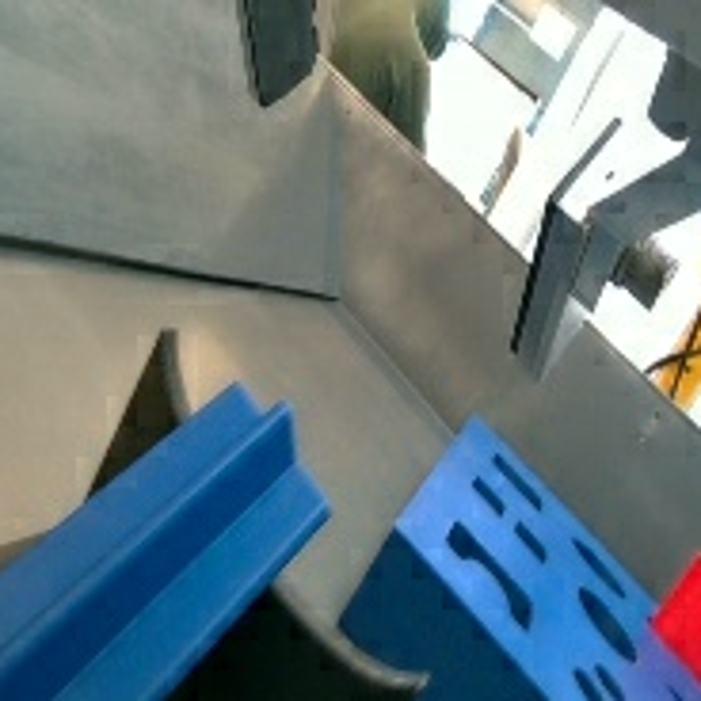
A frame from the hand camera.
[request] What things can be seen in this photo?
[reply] There are a blue ridged bar, a blue block with slots cut in it, part of a red object, dark curved pieces, and grey metal-looking panels with brackets.
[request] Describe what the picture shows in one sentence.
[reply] A tilted close-up view looks into a grey, flat-sided bin or enclosure holding blue parts, with a bright, cluttered area beyond its edge.
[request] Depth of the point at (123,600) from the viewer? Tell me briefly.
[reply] Depth: 0.141 metres.
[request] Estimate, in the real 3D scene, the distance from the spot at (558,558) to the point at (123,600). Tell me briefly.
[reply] My estimate is 0.310 metres.
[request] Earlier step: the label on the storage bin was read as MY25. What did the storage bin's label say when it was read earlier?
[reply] The storage bin's label said MY25.
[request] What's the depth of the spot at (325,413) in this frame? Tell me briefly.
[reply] Looks like 0.440 metres.
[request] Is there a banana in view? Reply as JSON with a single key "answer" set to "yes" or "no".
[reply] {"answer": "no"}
